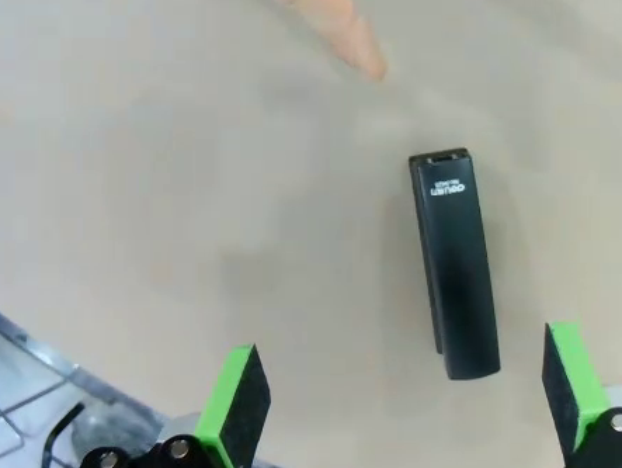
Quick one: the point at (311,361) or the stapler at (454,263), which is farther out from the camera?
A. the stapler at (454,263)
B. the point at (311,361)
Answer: B.
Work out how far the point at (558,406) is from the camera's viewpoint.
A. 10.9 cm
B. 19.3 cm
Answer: A.
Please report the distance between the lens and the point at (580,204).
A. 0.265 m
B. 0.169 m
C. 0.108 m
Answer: A.
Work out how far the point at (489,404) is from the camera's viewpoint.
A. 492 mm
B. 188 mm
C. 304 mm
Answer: C.
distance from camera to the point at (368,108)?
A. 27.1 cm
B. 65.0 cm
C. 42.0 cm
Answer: A.
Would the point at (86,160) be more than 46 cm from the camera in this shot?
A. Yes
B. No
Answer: B.
